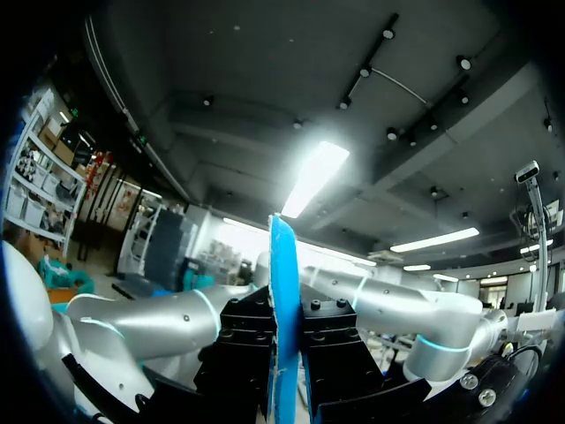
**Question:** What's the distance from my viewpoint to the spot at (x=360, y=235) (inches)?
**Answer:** 181

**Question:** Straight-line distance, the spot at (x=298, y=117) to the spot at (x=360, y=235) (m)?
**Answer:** 3.49

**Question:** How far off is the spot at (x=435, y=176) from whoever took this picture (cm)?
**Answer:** 213

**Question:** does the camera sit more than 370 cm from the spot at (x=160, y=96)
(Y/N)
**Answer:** N

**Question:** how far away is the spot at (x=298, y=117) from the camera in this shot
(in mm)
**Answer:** 2090

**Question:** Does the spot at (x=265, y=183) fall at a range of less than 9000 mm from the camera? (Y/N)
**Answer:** Y

